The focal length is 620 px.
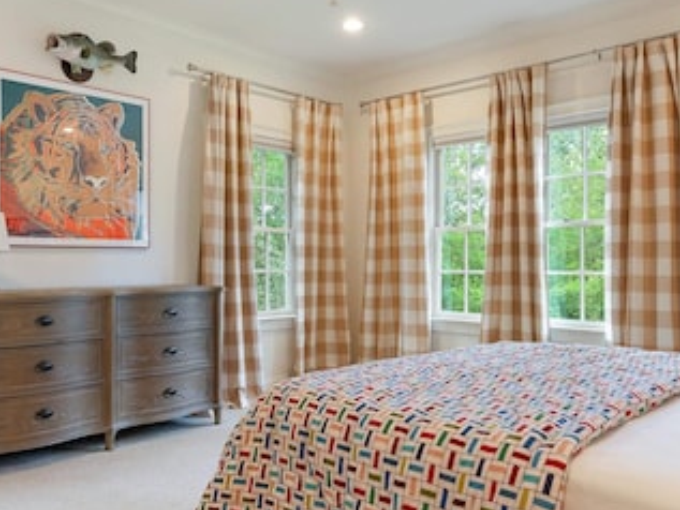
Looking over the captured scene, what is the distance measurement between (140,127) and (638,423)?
3548 mm

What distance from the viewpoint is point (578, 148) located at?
14.0 feet

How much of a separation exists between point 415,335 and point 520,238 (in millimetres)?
1170

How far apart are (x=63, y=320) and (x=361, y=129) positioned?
3066mm

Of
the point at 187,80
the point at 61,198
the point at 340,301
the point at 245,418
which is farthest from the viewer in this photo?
the point at 340,301

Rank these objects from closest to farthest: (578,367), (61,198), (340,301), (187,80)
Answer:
(578,367) < (61,198) < (187,80) < (340,301)

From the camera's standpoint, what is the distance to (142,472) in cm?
315

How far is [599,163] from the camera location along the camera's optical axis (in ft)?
13.6

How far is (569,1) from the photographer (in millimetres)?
3930

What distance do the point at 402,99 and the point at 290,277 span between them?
1714 mm

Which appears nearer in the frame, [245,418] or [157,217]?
[245,418]

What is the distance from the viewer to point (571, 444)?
4.13 ft

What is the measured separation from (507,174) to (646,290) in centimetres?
119

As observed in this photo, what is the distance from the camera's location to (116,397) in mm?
3532

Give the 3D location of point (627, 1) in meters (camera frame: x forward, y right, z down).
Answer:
(3.88, 1.79, -1.58)

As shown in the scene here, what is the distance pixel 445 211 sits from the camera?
16.5ft

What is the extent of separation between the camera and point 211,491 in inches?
68.6

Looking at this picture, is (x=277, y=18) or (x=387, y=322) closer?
(x=277, y=18)

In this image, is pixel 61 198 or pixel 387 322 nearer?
pixel 61 198

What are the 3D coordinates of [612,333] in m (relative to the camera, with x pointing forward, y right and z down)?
(3.83, 1.67, 0.48)

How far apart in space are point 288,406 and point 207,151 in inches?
117

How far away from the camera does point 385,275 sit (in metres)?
5.09

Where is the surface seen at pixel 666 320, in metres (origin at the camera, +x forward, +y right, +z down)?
(3.61, 1.88, 0.38)
